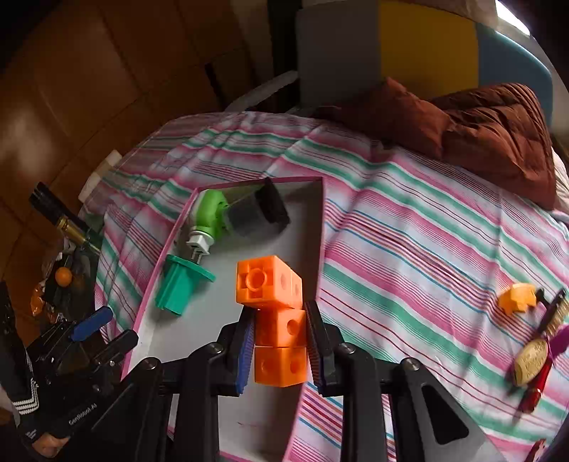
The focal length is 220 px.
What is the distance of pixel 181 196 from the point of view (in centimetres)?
34.7

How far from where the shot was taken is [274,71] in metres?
0.84

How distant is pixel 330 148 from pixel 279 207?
0.569ft

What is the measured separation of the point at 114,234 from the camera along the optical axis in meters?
0.35

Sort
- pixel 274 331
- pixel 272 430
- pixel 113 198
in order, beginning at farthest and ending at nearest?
pixel 113 198 → pixel 272 430 → pixel 274 331

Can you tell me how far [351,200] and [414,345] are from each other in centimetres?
18.0

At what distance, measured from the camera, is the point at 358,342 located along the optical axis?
0.16 m

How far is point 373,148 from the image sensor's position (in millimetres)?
300

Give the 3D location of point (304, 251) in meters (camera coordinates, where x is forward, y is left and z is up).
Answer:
(0.223, -0.026, -0.004)

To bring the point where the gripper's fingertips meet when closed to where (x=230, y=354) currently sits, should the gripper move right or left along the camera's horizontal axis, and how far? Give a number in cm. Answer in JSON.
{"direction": "left", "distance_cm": 1.9}

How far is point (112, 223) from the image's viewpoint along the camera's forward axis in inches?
14.72

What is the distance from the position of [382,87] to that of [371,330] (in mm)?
320

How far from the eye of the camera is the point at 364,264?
0.20 metres

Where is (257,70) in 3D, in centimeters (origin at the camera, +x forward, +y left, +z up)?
(103.9, 13.9, 112.5)

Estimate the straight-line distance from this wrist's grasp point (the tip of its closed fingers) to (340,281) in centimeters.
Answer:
8.9

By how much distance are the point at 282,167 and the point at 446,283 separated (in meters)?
0.26

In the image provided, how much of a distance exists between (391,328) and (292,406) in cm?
10.6

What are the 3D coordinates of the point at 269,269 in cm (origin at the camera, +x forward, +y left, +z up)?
(8.7, 0.4, -0.9)

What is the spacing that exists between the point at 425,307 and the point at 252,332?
167 millimetres

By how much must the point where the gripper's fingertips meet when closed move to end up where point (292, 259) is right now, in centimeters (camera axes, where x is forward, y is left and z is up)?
(9.2, -1.1, 2.5)

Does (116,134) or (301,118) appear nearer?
(301,118)

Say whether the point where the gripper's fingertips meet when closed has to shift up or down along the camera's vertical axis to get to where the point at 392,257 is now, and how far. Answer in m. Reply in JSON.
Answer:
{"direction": "up", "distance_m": 0.027}

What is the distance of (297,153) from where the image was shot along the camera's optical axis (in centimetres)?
32.0

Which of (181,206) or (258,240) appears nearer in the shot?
(258,240)

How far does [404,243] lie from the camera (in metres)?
0.20

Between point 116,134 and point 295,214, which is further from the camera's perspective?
point 116,134

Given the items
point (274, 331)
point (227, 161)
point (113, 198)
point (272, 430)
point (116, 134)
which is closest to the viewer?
point (274, 331)
